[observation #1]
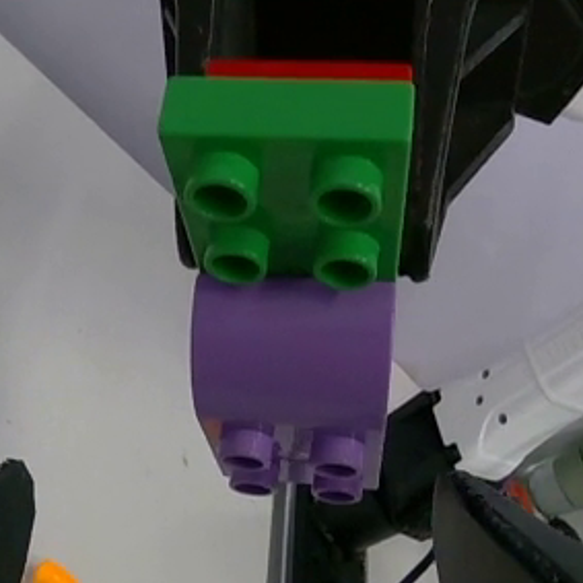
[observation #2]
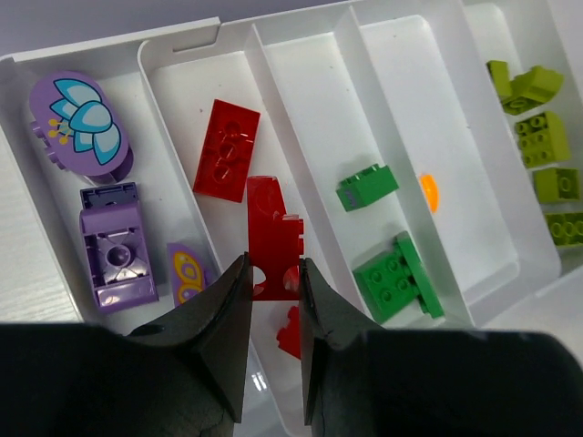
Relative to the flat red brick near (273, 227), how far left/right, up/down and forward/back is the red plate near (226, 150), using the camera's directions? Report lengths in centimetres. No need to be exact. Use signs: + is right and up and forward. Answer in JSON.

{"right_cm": -4, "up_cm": 5, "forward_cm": 10}

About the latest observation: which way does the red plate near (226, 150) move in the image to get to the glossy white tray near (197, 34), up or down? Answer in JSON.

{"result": "up"}

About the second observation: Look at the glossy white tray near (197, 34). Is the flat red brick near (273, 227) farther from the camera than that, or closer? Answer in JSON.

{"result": "closer"}

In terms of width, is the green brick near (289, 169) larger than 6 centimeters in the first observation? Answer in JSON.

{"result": false}

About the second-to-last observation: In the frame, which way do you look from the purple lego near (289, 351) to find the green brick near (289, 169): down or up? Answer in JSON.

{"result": "up"}

